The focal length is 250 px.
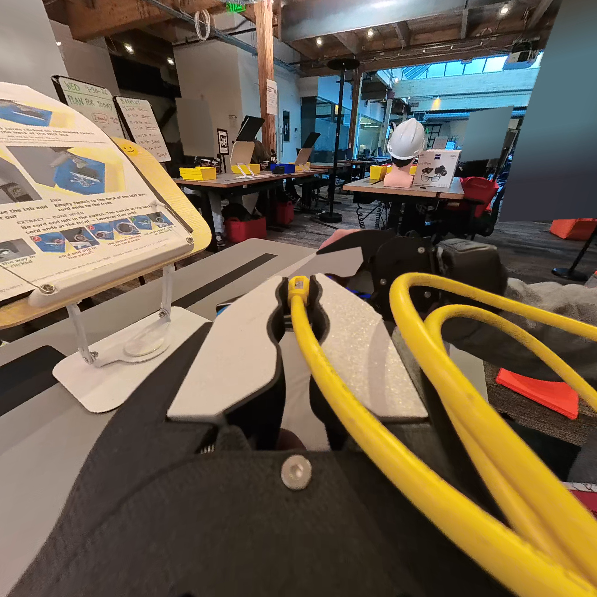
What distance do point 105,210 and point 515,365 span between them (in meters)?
0.564

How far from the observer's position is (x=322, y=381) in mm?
71

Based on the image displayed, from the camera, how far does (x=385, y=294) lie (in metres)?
0.227

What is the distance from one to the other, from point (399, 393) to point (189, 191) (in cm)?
330.1

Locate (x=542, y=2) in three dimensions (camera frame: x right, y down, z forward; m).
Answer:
(3.878, -4.699, 3.982)

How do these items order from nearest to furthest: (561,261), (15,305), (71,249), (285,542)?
(285,542), (15,305), (71,249), (561,261)

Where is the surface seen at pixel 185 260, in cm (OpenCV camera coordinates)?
(-115.1, -38.6, 255.7)

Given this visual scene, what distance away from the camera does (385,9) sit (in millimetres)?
3119

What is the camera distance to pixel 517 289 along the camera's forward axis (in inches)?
10.60

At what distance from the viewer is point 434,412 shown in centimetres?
6.3

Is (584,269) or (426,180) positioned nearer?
(426,180)

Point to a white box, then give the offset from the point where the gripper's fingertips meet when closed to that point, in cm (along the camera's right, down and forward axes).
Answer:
(436,168), offset (95.0, -88.8, 158.4)

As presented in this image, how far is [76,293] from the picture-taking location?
0.950 feet

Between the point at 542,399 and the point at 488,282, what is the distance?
1537 millimetres

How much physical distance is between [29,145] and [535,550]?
54.2 cm

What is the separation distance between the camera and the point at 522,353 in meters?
0.264

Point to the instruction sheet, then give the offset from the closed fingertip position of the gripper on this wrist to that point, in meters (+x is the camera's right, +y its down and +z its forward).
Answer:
(80, 206), offset (-0.294, -0.113, 0.196)

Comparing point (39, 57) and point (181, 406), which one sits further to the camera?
point (39, 57)

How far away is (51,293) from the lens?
26.5cm
